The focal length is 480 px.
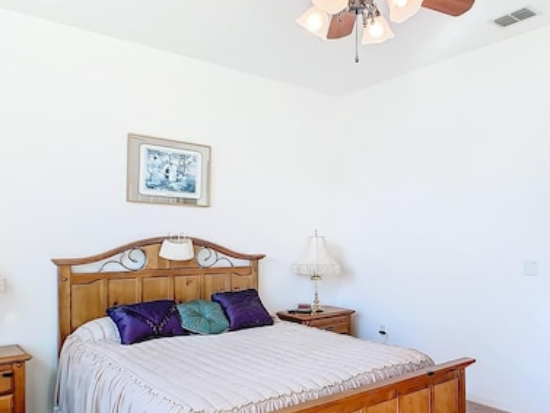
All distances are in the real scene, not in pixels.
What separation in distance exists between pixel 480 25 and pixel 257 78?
6.75ft

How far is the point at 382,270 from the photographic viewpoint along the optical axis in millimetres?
4627

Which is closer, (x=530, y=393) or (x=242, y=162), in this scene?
(x=530, y=393)

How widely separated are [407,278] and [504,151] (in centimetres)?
143

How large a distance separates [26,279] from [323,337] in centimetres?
207

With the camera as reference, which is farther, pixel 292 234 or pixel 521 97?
pixel 292 234

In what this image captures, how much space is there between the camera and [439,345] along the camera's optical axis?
4026mm

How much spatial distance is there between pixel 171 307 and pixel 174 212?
2.93ft

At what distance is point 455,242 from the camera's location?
3.95 m

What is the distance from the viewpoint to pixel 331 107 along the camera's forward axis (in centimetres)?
525

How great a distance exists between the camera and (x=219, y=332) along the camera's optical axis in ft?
11.7

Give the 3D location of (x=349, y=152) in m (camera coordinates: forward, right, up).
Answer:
(5.09, 0.80, 0.56)

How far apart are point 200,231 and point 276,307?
109 centimetres

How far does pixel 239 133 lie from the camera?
4.56 metres

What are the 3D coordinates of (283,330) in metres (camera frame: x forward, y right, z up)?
(3.58, 0.07, -0.94)

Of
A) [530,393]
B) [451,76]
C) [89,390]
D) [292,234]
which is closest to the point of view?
[89,390]

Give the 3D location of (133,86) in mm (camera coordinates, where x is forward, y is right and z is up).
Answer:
(3982, -1088, 924)

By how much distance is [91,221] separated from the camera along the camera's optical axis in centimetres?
374

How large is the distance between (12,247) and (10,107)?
37.3 inches

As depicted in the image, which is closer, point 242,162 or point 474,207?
point 474,207

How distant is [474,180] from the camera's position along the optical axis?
3.84 meters

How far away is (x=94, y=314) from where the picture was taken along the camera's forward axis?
3584 millimetres

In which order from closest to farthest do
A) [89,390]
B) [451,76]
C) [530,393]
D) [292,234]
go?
[89,390]
[530,393]
[451,76]
[292,234]
